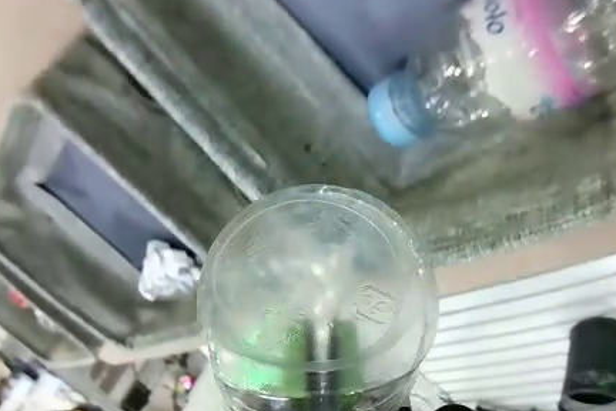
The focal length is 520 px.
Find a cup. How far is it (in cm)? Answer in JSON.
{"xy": [318, 298], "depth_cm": 9.4}
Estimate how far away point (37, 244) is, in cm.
50.2
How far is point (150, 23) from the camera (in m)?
0.23
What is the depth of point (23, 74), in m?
0.39
